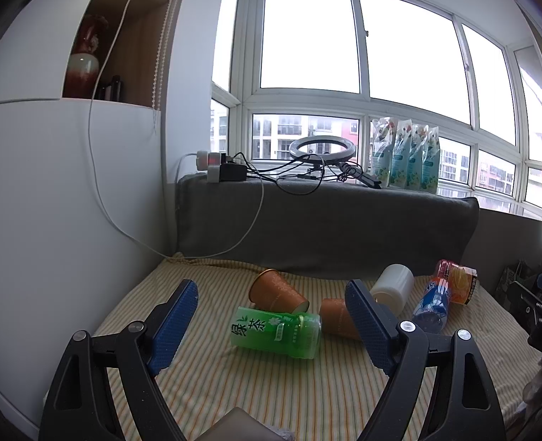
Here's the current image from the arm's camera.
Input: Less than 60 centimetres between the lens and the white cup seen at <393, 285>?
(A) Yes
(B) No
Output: (A) Yes
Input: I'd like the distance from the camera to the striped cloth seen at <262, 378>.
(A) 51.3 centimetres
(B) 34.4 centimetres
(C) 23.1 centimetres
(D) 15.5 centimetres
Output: (C) 23.1 centimetres
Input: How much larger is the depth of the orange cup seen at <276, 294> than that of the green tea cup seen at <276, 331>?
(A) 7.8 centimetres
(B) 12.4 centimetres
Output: (A) 7.8 centimetres
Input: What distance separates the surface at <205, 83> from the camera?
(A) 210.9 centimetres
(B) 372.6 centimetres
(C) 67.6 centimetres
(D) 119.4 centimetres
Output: (C) 67.6 centimetres
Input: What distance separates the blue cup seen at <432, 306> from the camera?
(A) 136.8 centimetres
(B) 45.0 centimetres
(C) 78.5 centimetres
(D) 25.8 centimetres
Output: (D) 25.8 centimetres
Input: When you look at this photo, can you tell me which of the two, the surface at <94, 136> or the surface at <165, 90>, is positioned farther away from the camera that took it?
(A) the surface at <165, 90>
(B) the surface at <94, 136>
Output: (A) the surface at <165, 90>
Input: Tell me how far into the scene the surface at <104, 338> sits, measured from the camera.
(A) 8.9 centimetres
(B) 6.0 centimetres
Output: (B) 6.0 centimetres
